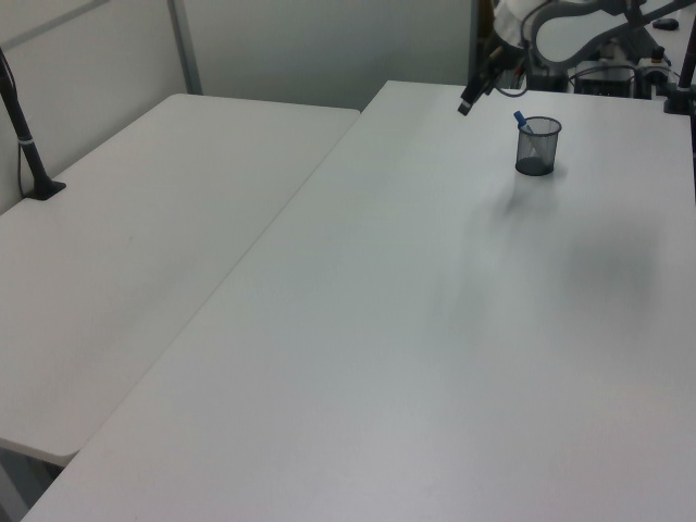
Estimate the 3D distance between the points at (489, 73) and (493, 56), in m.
0.033
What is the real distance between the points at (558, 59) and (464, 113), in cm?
27.9
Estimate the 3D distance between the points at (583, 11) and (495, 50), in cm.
22.3
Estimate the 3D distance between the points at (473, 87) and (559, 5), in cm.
24.2
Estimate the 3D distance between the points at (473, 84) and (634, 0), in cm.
33.2
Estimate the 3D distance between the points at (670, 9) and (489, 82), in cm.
36.3
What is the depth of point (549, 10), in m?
0.999
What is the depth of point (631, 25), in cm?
94.6
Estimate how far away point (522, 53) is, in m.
1.171
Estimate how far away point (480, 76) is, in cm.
118.9
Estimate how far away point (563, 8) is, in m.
0.985
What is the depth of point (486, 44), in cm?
119.0
